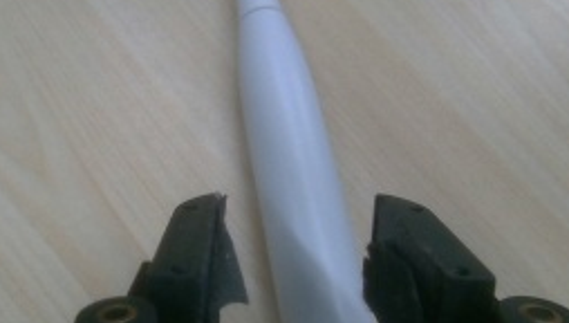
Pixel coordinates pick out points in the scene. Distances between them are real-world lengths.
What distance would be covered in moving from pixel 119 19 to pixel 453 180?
0.439ft

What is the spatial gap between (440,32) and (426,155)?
0.054 meters

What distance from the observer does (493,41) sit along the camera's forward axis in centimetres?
20.5

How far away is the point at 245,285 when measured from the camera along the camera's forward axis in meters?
0.149

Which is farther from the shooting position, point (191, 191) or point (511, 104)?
point (511, 104)

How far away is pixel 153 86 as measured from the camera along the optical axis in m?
0.170

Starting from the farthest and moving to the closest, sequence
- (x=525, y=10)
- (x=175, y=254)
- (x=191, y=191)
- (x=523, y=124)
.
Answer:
1. (x=525, y=10)
2. (x=523, y=124)
3. (x=191, y=191)
4. (x=175, y=254)

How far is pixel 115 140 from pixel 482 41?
14.8 cm

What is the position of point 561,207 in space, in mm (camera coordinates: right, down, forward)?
(100, 17, 183)

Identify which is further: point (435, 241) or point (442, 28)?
point (442, 28)

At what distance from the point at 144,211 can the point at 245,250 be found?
35mm

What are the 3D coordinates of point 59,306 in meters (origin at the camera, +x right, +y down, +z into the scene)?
(-0.068, 0.043, 0.139)

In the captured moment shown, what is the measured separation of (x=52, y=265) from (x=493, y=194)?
0.152 metres

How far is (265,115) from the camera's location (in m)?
0.158

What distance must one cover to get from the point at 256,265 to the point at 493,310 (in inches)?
3.69

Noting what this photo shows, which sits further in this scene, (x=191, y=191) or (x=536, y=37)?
(x=536, y=37)

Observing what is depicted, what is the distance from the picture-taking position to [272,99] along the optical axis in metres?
0.159

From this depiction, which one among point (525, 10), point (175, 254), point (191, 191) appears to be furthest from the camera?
point (525, 10)

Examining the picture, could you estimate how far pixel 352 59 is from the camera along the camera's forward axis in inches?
7.46

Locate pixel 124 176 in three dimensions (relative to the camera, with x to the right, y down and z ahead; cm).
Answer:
(-5.3, 0.5, 15.7)

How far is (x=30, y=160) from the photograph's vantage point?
6.03 inches

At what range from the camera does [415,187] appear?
0.175 metres

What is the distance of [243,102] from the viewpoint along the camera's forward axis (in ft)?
0.549
